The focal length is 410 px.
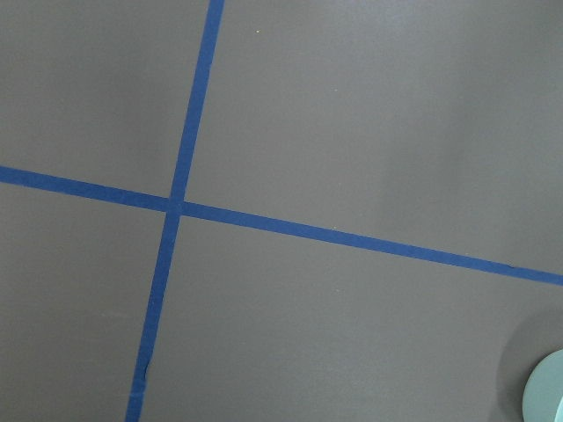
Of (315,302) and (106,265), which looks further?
(315,302)

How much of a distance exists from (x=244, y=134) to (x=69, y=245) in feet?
0.464

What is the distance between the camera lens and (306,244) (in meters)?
0.317

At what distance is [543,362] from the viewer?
0.385 meters

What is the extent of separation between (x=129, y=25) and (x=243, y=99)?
89mm

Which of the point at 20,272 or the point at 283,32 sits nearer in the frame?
the point at 20,272

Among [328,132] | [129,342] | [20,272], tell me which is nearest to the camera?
[20,272]

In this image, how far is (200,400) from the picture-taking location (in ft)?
0.993

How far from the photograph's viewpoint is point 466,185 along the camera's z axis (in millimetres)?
353

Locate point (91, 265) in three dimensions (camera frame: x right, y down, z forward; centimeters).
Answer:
(-12.8, 3.6, 27.6)

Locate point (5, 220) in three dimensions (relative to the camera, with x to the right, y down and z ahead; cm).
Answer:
(-17.7, 0.5, 26.1)

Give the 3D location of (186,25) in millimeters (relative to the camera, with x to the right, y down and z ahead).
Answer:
(-66, -129, 282)

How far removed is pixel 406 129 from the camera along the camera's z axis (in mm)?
333

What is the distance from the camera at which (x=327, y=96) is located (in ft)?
1.028

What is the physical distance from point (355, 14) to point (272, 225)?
17.5 centimetres

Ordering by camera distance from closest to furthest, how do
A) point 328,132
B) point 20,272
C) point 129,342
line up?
point 20,272 < point 129,342 < point 328,132

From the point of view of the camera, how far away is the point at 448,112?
0.343 meters

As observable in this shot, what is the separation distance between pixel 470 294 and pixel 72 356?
0.322 meters

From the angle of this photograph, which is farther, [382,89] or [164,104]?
[382,89]

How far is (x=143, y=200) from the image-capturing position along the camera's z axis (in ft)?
0.927

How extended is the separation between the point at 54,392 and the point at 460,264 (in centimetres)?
33.0

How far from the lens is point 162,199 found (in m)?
0.286

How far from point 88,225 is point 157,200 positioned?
48mm
